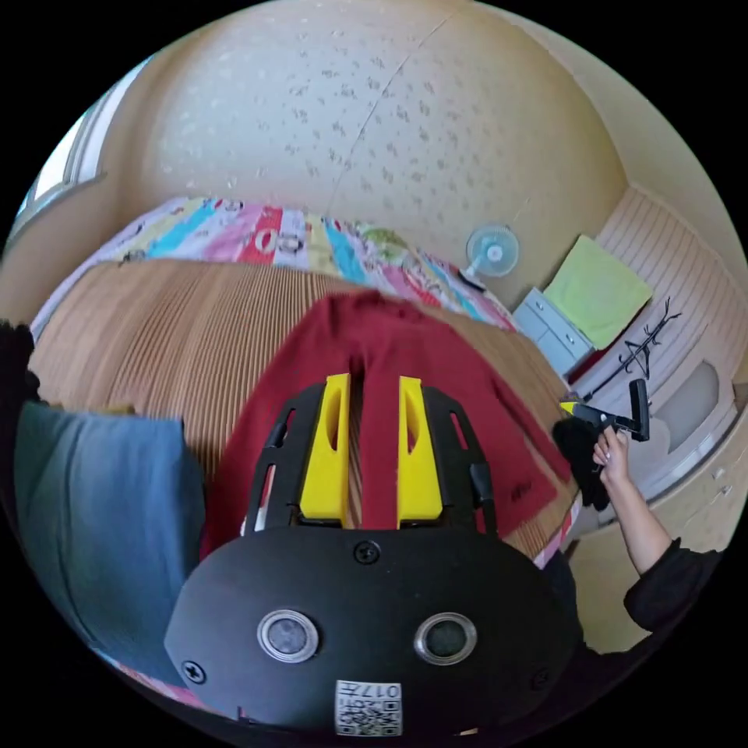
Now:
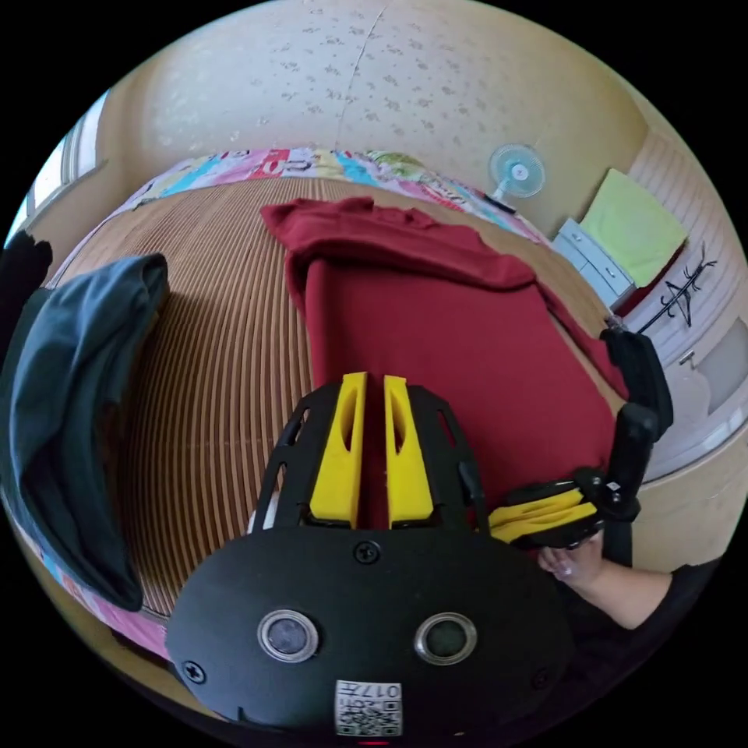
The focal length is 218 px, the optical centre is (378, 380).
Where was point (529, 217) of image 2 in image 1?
[496, 293]
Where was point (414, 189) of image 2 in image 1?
[397, 279]
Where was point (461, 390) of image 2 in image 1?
hidden
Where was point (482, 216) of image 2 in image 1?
[456, 308]
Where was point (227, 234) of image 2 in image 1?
[229, 366]
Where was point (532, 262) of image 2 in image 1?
[497, 360]
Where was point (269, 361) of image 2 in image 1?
hidden
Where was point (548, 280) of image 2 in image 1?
[510, 380]
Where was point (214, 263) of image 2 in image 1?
[226, 418]
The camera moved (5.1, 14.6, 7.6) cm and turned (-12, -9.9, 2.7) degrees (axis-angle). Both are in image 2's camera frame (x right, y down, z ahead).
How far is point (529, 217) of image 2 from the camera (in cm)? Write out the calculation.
Same point in image 1: (496, 293)
Lens distortion: too large to triangulate
Estimated depth ≈ 130.3 cm
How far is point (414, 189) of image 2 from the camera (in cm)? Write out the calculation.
Same point in image 1: (397, 279)
Lens distortion: too large to triangulate
Estimated depth ≈ 64.5 cm
